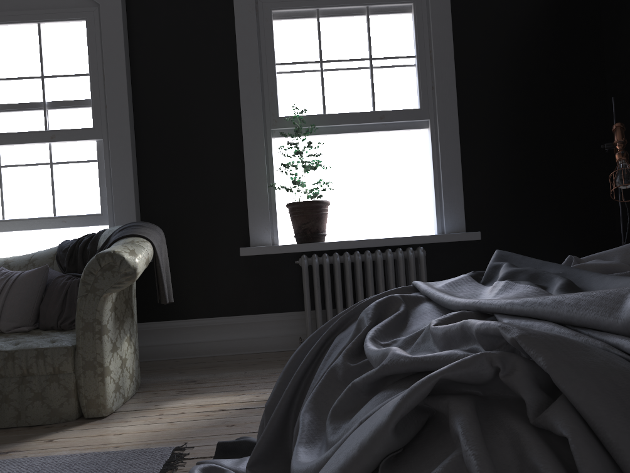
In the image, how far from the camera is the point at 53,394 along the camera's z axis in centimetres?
310

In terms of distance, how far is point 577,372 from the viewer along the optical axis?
2.59ft

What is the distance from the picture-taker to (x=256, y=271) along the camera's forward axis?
4823 millimetres

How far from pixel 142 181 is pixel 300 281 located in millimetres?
1602

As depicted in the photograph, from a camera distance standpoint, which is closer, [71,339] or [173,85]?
[71,339]

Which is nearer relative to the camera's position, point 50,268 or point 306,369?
point 306,369

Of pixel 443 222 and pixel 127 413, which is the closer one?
pixel 127 413

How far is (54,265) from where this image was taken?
407 centimetres

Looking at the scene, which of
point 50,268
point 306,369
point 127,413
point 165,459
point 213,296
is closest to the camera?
point 306,369

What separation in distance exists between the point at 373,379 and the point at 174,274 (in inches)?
153

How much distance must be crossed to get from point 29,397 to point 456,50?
13.8ft

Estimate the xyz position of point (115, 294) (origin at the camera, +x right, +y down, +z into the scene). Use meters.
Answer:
(-1.18, 0.34, 3.28)

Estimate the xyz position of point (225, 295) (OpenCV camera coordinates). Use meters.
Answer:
(-0.77, 0.51, 4.81)

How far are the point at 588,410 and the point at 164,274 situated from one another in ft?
10.3

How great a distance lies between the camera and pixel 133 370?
11.8 ft

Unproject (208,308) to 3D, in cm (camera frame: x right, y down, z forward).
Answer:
(-92, 62, 480)

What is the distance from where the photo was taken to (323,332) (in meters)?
2.24

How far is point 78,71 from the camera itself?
4.72 meters

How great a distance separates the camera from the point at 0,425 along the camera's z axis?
3.04 meters

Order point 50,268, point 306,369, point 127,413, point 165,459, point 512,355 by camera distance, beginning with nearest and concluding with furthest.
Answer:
1. point 512,355
2. point 306,369
3. point 165,459
4. point 127,413
5. point 50,268

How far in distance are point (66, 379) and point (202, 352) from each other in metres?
1.70

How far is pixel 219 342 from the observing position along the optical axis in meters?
4.77

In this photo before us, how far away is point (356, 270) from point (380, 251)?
0.86 ft
